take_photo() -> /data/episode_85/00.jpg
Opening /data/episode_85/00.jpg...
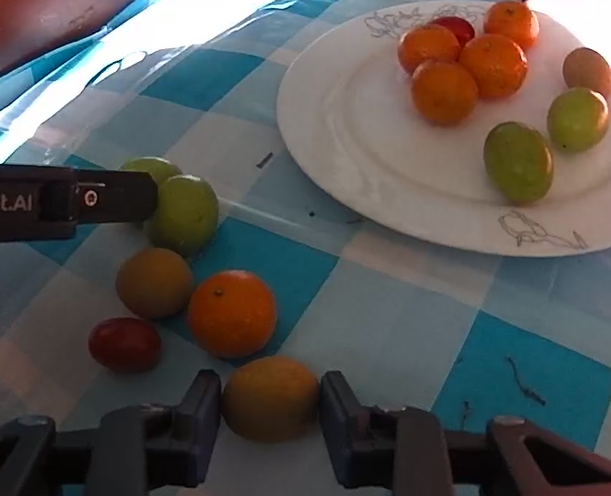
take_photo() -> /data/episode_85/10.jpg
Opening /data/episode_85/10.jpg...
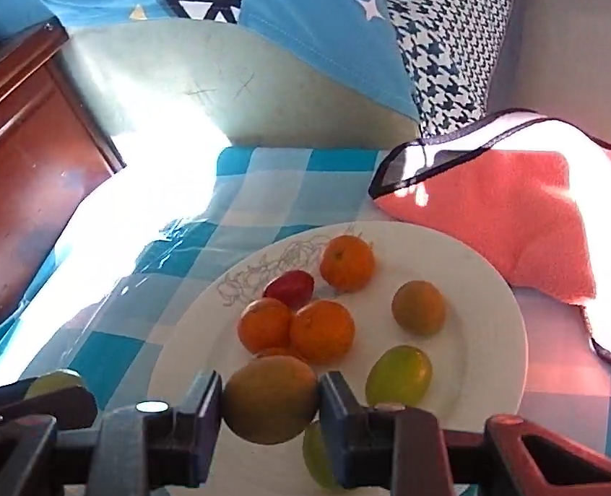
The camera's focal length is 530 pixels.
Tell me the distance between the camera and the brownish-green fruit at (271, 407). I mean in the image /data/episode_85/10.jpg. Roughly 12.7 cm from the viewpoint.
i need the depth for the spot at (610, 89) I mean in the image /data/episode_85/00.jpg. I'd estimate 22.9 cm.
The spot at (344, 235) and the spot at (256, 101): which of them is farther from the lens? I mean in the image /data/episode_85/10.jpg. The more distant is the spot at (256, 101).
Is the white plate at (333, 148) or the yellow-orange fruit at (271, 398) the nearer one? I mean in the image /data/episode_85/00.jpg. The yellow-orange fruit, by the look of it.
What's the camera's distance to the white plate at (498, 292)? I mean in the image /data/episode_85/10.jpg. Roughly 26.3 cm from the viewpoint.
